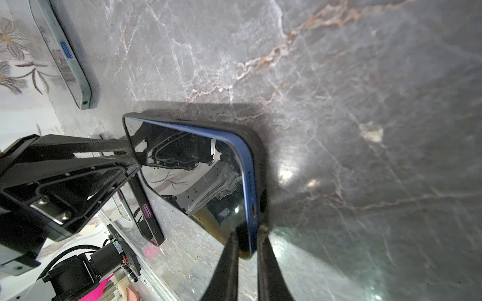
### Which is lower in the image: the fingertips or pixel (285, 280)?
pixel (285, 280)

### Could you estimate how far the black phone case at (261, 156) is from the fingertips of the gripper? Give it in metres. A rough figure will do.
0.05 metres

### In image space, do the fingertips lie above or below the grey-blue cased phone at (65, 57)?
below

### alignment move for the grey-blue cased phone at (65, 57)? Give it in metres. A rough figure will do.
left: 0.23 metres, up: 0.08 metres

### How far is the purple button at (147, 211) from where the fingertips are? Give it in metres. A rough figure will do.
0.19 metres

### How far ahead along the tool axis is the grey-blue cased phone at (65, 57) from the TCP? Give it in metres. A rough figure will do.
0.18 metres

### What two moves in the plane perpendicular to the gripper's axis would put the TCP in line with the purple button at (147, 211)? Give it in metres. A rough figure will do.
left: 0.13 metres, down: 0.09 metres

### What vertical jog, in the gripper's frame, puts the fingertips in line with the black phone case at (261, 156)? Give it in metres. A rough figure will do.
up: 0.04 metres

